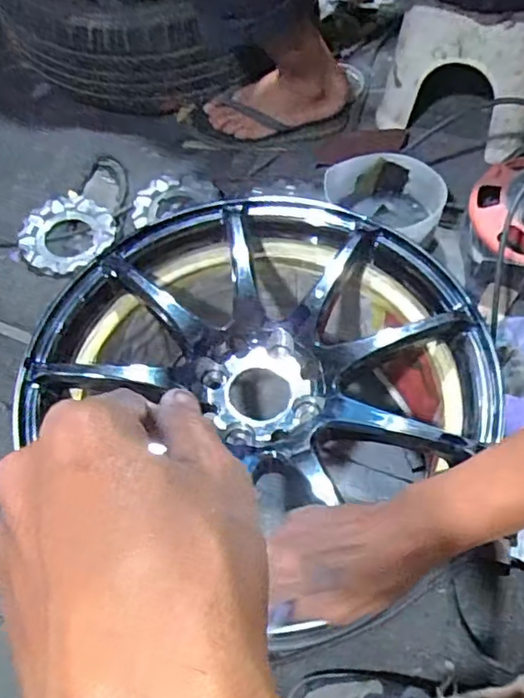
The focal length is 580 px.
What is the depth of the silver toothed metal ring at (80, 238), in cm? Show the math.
Edge pixels: (33, 270), (104, 207)
Real size ~ 14.6 cm
Apparent size = sqrt((104 - 33)**2 + (270 - 207)**2) = 95 px
Distance from the camera = focal length * real size / apparent size = 580 * 14.6 / 95 = 89.1 cm
